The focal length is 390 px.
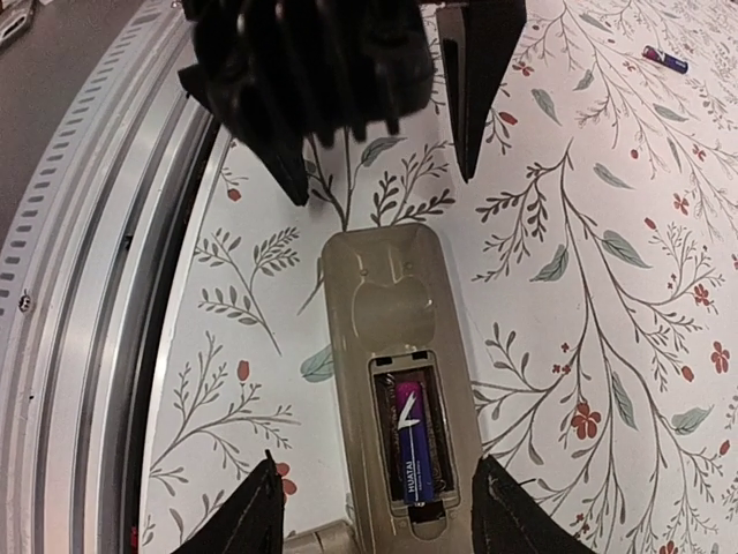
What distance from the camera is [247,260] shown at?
0.569 ft

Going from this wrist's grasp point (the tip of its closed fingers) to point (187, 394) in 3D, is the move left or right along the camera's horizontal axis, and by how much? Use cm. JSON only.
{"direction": "left", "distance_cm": 8.0}

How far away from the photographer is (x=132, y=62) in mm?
237

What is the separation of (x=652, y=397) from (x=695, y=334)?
47mm

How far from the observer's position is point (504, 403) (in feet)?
0.484

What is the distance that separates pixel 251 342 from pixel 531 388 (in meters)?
0.118

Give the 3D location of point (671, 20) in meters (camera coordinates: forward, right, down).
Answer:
(0.272, 0.321, -0.271)

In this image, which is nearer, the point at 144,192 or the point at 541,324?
the point at 541,324

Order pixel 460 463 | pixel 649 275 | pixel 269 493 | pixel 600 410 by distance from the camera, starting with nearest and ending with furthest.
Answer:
pixel 269 493
pixel 460 463
pixel 600 410
pixel 649 275

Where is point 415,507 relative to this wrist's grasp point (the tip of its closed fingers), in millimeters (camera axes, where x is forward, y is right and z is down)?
(21, 14, 25)

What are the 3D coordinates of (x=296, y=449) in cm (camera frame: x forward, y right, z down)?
(14.3, -2.9, 6.9)

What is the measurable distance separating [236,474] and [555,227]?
0.181m

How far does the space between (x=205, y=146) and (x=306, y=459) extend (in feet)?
0.562

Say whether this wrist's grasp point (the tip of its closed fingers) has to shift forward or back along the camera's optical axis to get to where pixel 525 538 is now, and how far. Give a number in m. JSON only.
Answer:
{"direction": "back", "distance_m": 0.037}

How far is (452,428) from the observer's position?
0.125 metres

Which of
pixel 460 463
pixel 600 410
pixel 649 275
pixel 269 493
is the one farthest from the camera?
pixel 649 275

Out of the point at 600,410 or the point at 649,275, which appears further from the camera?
the point at 649,275

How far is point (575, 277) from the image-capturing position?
167mm

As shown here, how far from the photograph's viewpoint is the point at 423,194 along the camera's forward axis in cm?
18.5

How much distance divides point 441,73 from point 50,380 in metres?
0.283

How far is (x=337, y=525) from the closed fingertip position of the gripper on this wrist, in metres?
0.059

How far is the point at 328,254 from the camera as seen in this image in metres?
0.156

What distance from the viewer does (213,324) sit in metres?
0.162

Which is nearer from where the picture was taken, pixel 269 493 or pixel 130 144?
pixel 269 493

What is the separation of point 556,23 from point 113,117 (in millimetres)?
339

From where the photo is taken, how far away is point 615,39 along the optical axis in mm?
244

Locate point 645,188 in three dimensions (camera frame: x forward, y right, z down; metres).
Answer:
(0.186, 0.159, -0.050)
